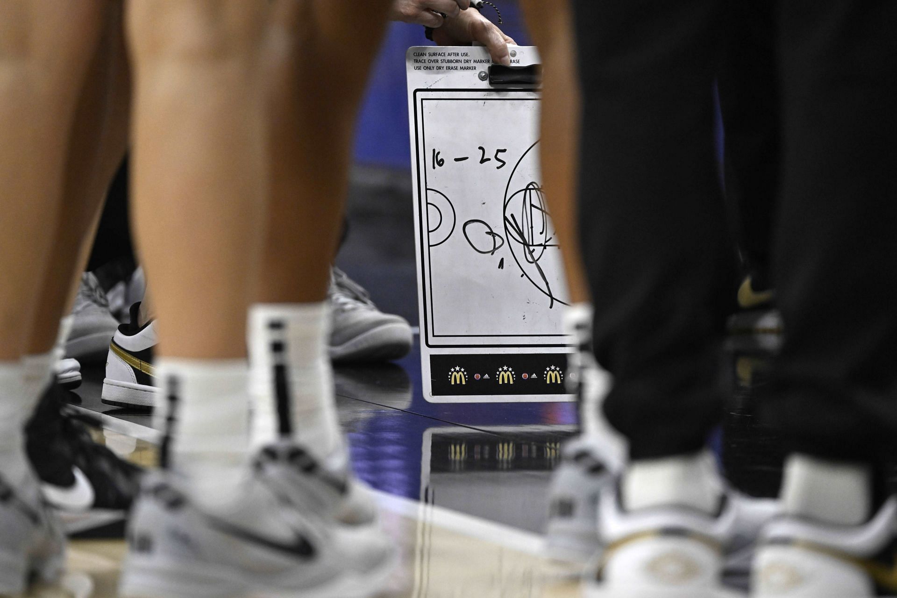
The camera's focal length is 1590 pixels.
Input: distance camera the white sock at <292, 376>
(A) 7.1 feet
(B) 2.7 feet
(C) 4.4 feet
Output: (C) 4.4 feet
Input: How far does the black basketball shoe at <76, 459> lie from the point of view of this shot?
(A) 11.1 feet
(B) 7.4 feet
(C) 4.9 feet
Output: (C) 4.9 feet
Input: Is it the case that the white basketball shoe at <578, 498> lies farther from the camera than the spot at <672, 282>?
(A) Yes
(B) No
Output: (A) Yes
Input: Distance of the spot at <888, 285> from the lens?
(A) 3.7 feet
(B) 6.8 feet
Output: (A) 3.7 feet
